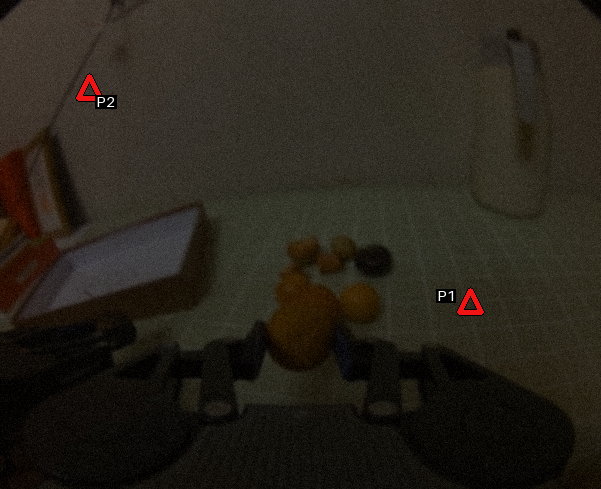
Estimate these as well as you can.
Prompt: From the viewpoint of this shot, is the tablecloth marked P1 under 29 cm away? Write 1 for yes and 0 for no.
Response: 1

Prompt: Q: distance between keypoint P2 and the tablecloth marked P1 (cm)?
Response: 85.1 cm

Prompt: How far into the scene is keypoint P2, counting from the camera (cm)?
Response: 44.7 cm

